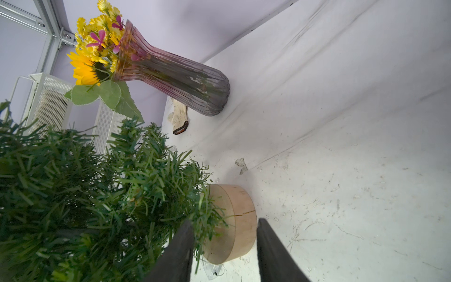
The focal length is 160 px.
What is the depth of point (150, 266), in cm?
13.0
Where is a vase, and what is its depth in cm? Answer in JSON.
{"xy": [196, 84], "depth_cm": 32.6}
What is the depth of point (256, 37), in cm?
33.4
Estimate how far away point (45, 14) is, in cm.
43.4
